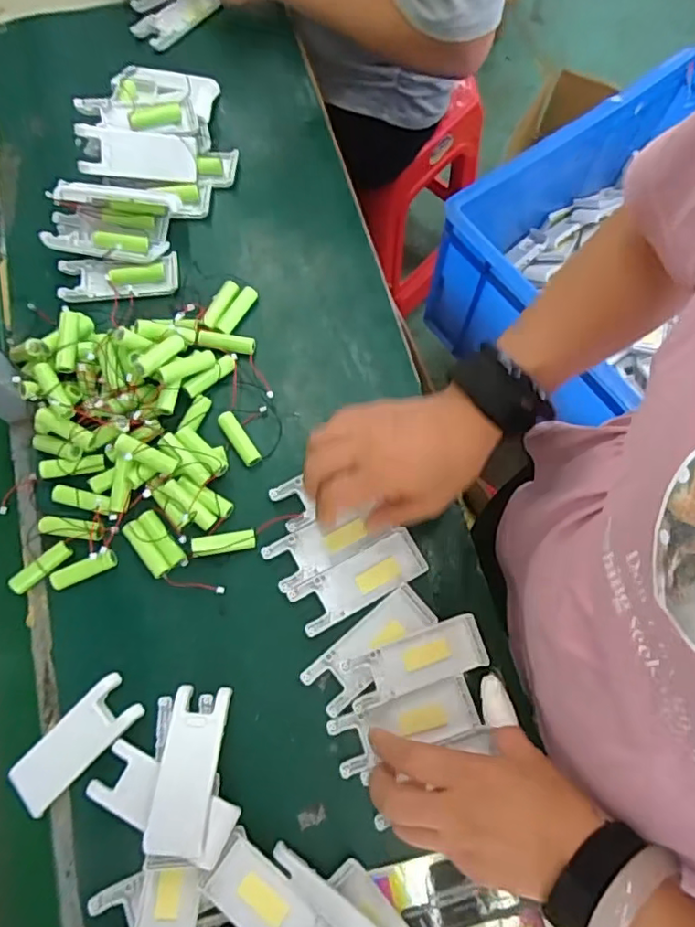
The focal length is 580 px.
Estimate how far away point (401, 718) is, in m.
0.420
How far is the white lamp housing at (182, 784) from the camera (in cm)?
40.0
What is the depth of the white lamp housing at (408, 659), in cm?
43.1
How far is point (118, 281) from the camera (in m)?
0.525
